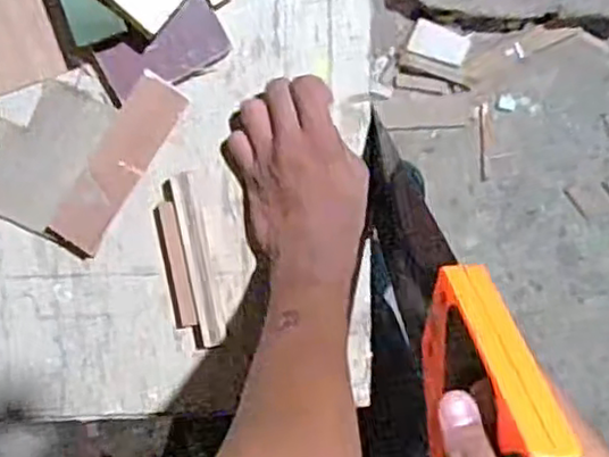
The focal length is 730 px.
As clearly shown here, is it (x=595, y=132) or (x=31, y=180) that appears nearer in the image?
(x=31, y=180)

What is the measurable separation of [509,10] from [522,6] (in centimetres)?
2.1

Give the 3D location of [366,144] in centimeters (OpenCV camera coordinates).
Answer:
(4.6, -6.4, 56.3)

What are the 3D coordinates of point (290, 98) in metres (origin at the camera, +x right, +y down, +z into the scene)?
(-0.011, -0.091, 0.509)

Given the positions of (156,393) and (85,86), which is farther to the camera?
(156,393)

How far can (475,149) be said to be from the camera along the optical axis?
1295 mm

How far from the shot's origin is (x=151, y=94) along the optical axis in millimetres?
507

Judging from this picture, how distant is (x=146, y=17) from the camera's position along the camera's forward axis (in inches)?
18.67

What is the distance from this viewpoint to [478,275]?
39.0 centimetres

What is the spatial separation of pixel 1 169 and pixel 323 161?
0.237m

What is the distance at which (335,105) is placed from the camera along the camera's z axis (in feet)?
1.828

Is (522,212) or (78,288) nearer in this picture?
(78,288)

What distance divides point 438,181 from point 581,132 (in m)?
0.254

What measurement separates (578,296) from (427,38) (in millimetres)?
524

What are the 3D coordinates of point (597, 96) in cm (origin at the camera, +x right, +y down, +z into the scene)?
(49.5, -22.8, 129.5)

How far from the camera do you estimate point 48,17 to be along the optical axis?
520 millimetres

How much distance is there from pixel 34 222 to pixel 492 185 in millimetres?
943

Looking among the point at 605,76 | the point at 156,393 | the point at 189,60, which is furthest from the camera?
the point at 605,76

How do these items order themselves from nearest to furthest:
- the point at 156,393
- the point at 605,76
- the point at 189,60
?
the point at 189,60, the point at 156,393, the point at 605,76

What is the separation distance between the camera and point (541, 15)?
3.889 feet

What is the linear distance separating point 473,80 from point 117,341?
881 millimetres

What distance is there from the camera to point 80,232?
52.8cm

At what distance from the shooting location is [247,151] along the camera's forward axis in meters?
0.530
